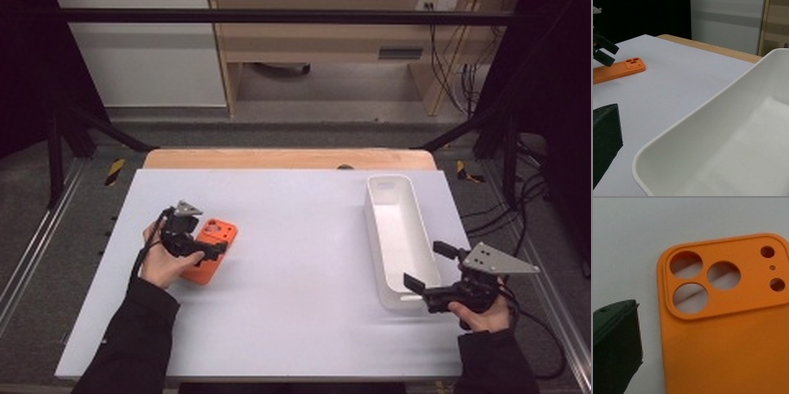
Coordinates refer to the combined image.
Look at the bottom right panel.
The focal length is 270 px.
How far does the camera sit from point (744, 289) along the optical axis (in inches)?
5.19

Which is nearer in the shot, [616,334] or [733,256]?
[616,334]

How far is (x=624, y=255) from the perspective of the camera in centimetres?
16.4

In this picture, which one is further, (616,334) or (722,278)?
(722,278)

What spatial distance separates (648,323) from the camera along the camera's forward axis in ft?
0.472

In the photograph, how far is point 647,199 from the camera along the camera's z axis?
18.1cm

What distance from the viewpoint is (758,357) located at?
0.119 m

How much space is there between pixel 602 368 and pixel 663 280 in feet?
0.242

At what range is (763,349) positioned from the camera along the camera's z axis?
12.0cm

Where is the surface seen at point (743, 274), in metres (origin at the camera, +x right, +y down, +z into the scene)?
(0.027, -0.011, 0.135)

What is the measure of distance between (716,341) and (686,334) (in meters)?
0.014

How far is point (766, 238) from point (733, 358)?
0.068 meters

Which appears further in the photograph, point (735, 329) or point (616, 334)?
point (735, 329)

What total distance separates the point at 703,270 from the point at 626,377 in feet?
0.235

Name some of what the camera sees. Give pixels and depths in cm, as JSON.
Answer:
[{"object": "case", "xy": [749, 361], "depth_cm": 11.8}]

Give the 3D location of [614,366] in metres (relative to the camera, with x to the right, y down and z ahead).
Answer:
(-0.020, 0.019, 0.077)

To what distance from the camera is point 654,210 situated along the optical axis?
17.6cm

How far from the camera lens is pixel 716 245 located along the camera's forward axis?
0.146 metres
